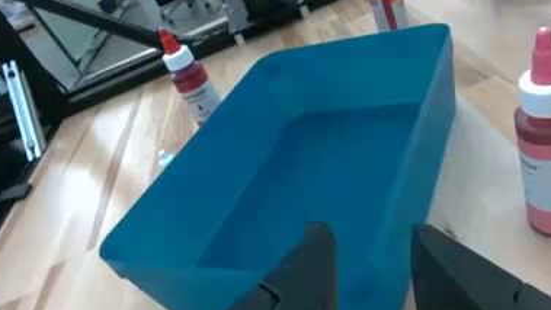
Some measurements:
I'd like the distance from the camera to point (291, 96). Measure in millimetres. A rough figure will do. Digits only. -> 473
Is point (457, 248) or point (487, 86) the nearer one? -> point (457, 248)
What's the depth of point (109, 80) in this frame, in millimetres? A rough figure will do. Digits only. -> 800
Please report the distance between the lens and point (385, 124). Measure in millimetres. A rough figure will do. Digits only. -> 409
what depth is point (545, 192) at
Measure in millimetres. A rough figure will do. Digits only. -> 235
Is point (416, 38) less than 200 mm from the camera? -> Nope
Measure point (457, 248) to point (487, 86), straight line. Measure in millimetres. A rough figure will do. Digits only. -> 349
